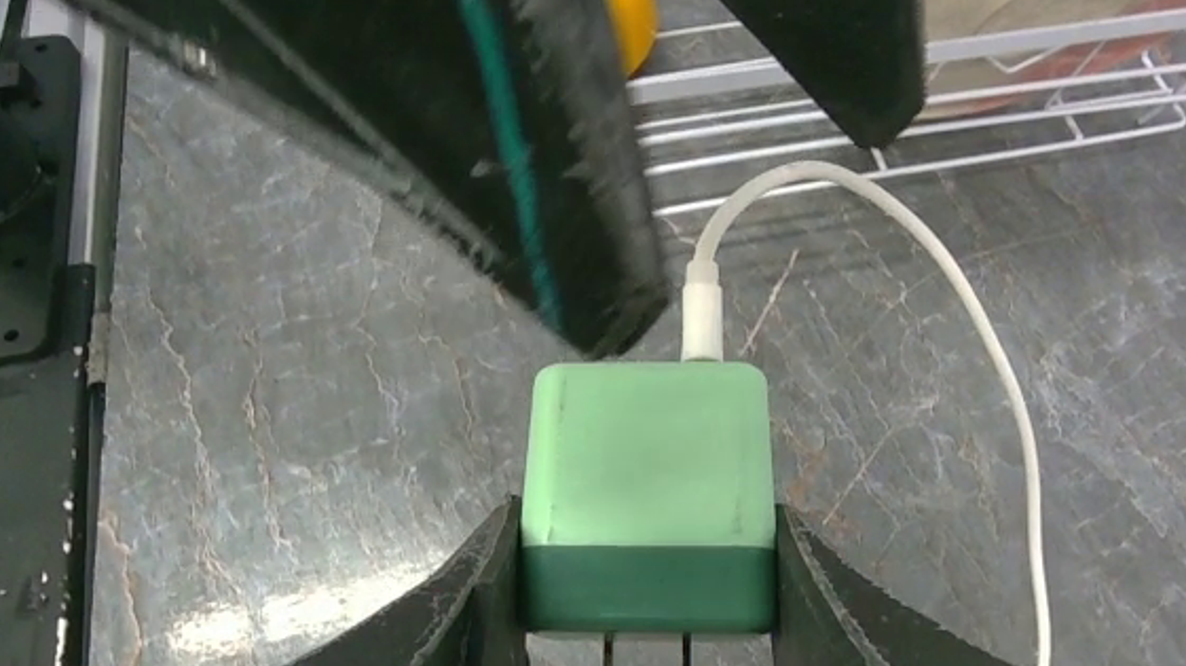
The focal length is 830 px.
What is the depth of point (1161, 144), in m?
0.456
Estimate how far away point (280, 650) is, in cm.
33.0
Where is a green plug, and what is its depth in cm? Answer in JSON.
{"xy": [647, 493], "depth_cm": 13.1}
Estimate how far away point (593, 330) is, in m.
0.082
